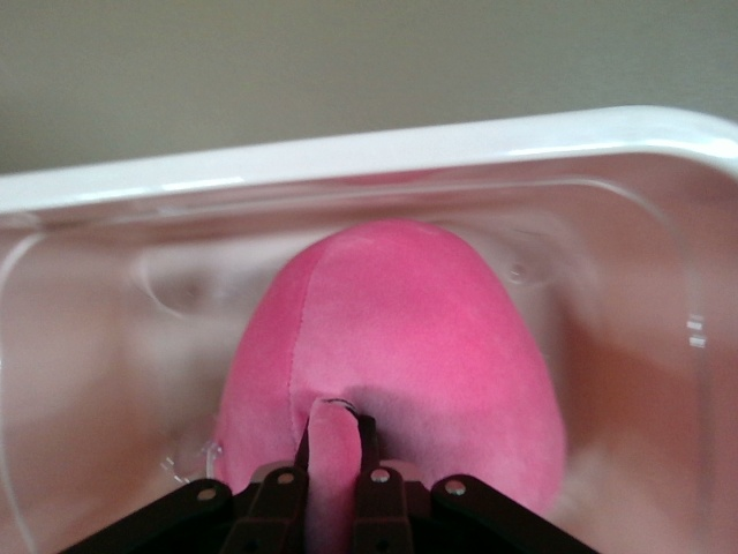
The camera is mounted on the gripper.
**Which object lies further away from the lens, the surface at (x=322, y=90) or the box at (x=346, y=157)?
[A] the box at (x=346, y=157)
[B] the surface at (x=322, y=90)**
B

**For this image, determine the depth of the toy at (x=404, y=334).
[A] 16.8 cm
[B] 34.6 cm**
A

**distance from camera to the surface at (x=77, y=158)?
[A] 29.0 cm
[B] 53.2 cm**
A

**Of the surface at (x=164, y=229) and the surface at (x=678, y=474), which one is farther from the camera?
[A] the surface at (x=164, y=229)
[B] the surface at (x=678, y=474)**
A

**Which is nearer to the camera, would you say: the surface at (x=85, y=434) or the surface at (x=249, y=392)?
[A] the surface at (x=249, y=392)
[B] the surface at (x=85, y=434)**
A

**Compute the depth of the surface at (x=288, y=129) in camera coordinates.
[A] 27.3 cm
[B] 53.1 cm
[C] 103.2 cm
[D] 14.0 cm**
A

**Report the point-to-point distance between the toy at (x=404, y=334) and the box at (x=346, y=157).
[A] 3.9 cm
[B] 7.2 cm**
B

